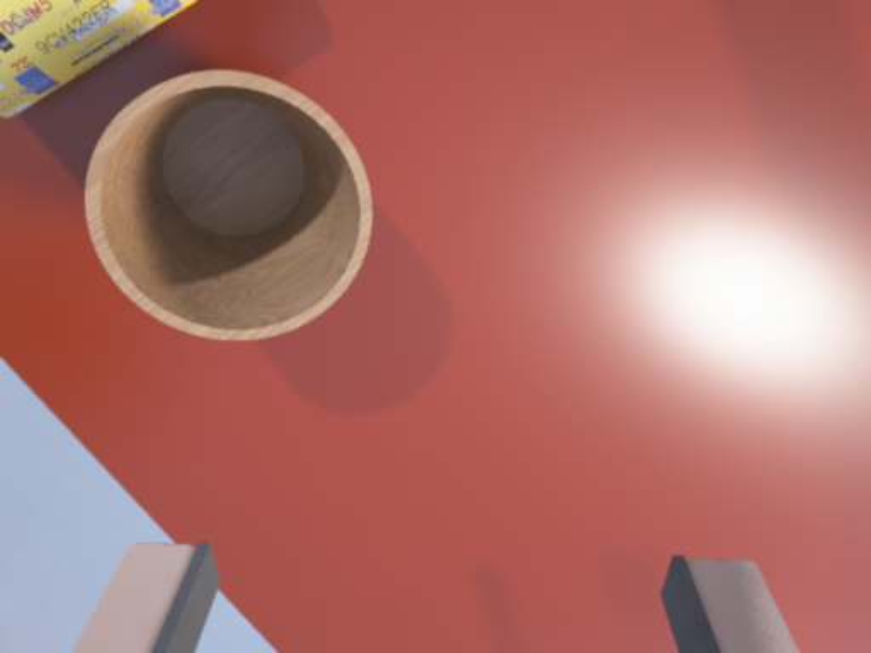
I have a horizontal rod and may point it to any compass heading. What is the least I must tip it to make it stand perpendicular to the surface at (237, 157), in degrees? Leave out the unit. 90
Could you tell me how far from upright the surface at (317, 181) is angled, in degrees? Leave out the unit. 13
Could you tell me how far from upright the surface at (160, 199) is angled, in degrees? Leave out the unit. 14
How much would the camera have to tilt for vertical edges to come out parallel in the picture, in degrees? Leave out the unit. 60
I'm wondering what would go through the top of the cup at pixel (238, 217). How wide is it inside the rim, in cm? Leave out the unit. 9.0
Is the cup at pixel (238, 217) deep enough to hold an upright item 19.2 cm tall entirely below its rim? no
